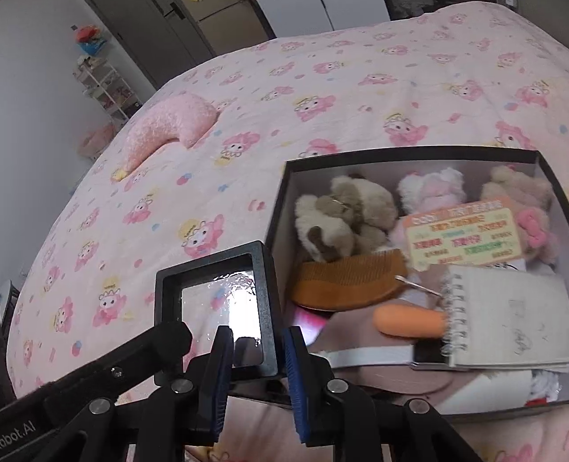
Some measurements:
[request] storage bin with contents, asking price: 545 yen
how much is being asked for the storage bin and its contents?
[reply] the asking price is 545 yen.
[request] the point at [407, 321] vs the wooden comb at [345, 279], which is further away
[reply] wooden comb
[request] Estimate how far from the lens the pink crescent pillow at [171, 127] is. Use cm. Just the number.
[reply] 65
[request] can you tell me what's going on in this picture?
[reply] a black gripper is holding a small black-framed tray over a pink patterned bedspread, next to a bin filled with plush toys, a comb, a notebook and other odds and ends.
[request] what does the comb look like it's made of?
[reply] brown wood, by the look of it
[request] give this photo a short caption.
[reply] a gripper at work beside a box of soft toys and knick-knacks on a pink bed.
